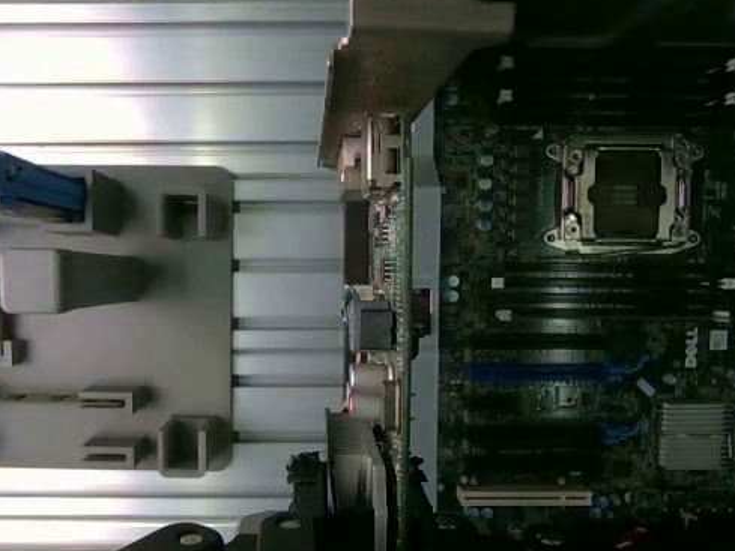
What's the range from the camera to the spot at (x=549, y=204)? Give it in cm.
~39.5 cm

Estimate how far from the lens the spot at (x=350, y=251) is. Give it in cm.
~38.8 cm

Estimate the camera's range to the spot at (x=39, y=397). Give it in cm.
~37.7 cm

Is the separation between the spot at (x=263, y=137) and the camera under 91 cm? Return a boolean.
True

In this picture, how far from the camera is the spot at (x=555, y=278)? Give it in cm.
~39.5 cm

